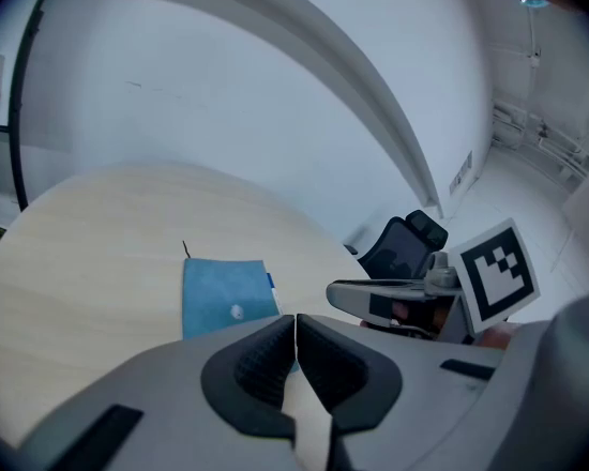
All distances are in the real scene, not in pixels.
the spot at pixel (292, 202) to the spot at pixel (330, 350) straight line: 101.3 cm
the spot at pixel (292, 202) z-depth: 104.5 cm
the spot at pixel (392, 290) camera distance: 12.3 cm
